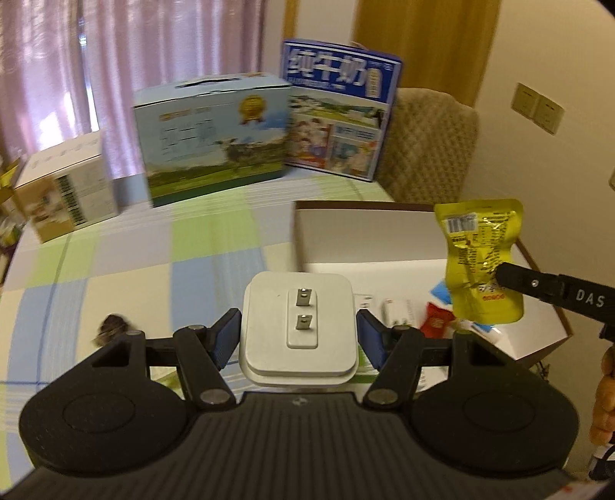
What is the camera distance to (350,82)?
1.567 ft

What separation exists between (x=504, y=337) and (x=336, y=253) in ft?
1.035

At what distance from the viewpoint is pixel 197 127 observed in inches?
16.96

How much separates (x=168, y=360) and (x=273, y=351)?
0.158ft

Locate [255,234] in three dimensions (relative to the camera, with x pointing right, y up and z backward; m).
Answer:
(-0.073, 0.017, -0.474)

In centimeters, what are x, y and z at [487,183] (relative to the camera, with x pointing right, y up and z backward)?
(63.1, 20.6, -79.6)

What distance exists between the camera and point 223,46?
105.5 centimetres

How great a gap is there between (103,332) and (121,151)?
131.1 cm

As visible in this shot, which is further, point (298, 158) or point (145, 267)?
point (298, 158)

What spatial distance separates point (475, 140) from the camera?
788 millimetres

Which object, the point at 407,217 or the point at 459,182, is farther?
the point at 459,182

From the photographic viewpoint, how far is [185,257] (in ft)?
1.389

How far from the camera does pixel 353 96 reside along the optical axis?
0.496 m

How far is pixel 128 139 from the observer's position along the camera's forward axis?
120.2 cm

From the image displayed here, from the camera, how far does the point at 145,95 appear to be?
0.387 meters

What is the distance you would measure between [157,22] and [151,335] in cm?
132.6

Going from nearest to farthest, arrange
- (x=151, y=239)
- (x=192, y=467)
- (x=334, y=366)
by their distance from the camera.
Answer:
1. (x=192, y=467)
2. (x=334, y=366)
3. (x=151, y=239)
